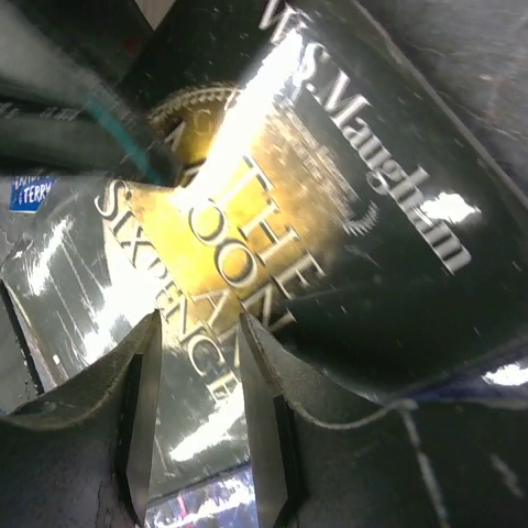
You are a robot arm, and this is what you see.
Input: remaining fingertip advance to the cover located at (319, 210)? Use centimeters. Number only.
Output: 1.6
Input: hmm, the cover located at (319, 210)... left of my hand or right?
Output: right
